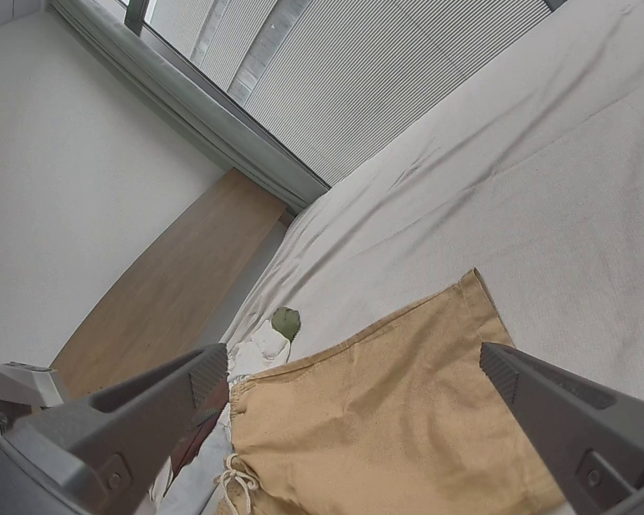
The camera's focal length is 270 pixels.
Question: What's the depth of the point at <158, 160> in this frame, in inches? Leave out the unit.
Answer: 51.3

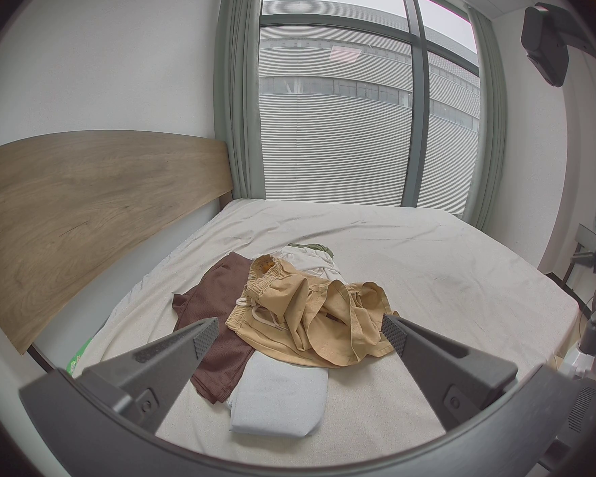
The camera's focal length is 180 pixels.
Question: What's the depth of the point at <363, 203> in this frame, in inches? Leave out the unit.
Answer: 60.9

